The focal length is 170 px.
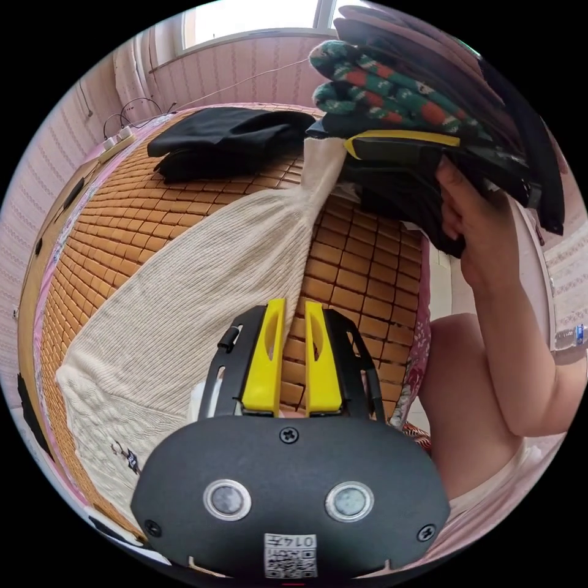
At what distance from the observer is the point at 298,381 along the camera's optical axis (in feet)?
0.520

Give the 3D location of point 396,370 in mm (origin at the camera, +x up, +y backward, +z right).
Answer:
(-81, -169, 113)

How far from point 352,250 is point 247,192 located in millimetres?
165

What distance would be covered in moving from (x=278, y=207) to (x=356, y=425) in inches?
8.68

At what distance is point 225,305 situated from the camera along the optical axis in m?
0.162

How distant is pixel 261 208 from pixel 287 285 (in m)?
0.106

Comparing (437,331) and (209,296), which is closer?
(209,296)

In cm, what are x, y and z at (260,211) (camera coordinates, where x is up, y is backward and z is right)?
(10.8, -19.4, -4.6)

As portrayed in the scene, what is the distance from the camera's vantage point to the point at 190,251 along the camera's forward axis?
0.177m

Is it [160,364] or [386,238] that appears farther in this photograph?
[386,238]

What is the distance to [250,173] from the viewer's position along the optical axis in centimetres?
21.6

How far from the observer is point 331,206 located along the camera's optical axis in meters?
0.214

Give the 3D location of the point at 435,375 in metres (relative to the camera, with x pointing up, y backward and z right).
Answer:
(-0.108, -0.185, 0.195)

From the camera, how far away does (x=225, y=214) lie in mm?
190

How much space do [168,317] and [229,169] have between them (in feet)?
0.723

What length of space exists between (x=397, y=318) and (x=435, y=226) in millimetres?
131

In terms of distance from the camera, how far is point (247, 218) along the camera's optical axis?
0.191 m

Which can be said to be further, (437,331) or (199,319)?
(437,331)

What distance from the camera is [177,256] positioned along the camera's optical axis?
175mm

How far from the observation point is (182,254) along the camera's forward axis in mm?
175

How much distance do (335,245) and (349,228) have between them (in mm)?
36
